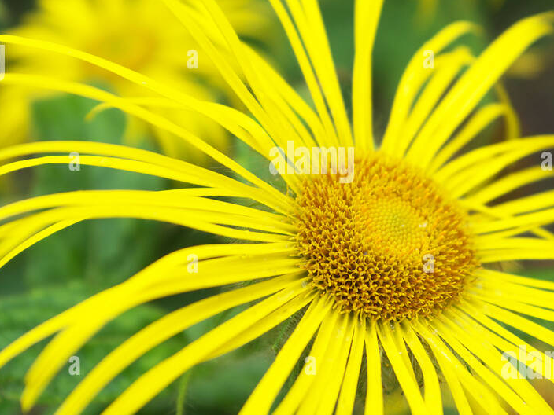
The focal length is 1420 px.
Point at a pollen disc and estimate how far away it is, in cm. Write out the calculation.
Location: (382, 240)
Edge pixels: (300, 195), (466, 282)
Apparent size = sqrt((466 - 300)^2 + (282 - 195)^2) = 187 px
Real size ≈ 2.5 cm
Depth = focal length * real size / apparent size = 1420 * 2.5 / 187 = 19.0 cm
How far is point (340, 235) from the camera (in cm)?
18.9
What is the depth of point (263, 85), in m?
0.19
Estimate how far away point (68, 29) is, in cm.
29.5
